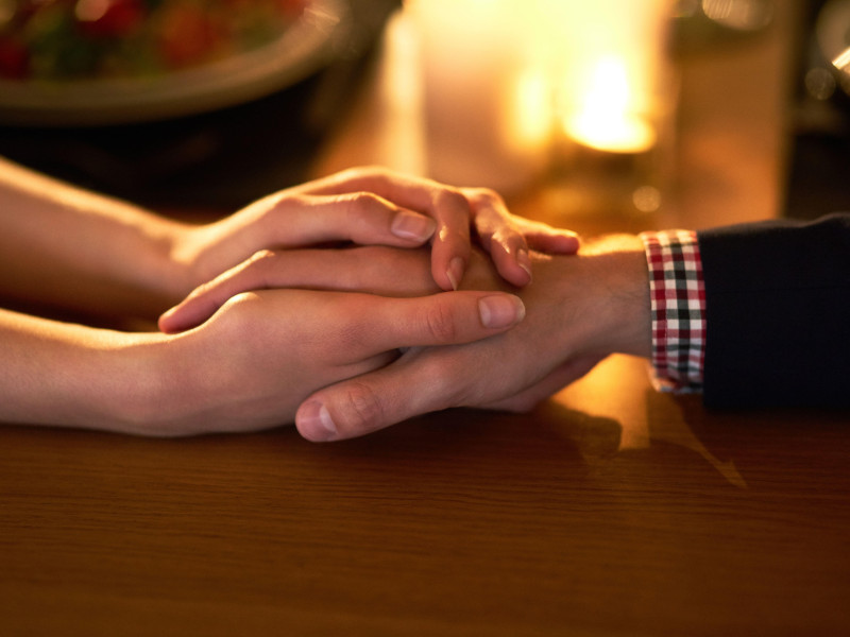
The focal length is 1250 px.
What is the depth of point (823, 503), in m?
0.501
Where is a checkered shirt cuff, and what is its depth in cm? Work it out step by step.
Pixel: (677, 309)
Opposite edges: (673, 230), (681, 392)
Size in pixels = √((681 - 673)² + (392 - 230)²) = 162 px
Physical size ≈ 7.2 cm
Distance from the camera = focal length · physical size / size in pixels = 1250 · 7.2 / 162 = 55.6 cm
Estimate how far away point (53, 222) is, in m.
0.651
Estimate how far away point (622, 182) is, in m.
0.746
